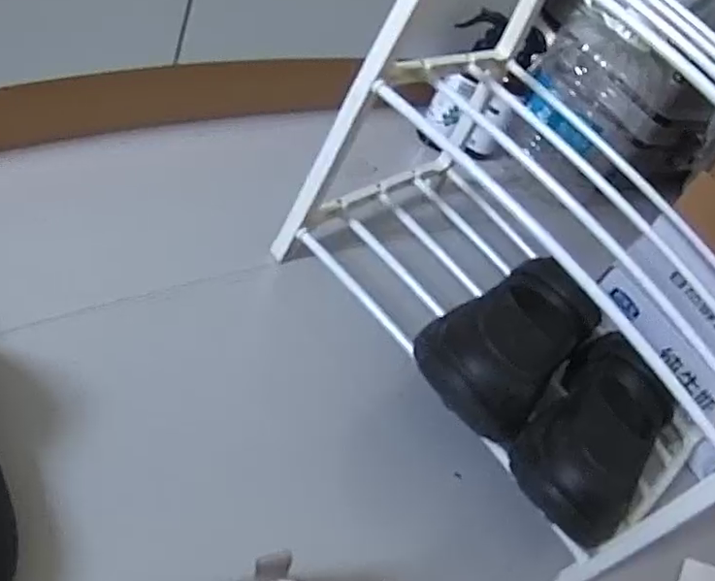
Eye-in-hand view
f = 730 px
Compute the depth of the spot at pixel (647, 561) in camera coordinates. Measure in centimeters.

65.1 cm

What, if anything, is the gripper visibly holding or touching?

Nothing visible

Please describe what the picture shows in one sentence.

A white rack stands on a pale floor with a pair of black shoes on its lowest tier, and a box and transparent plastic packaging are visible behind it.

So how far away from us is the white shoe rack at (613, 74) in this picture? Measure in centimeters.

93.6 cm

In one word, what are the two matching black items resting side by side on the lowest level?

Shoes

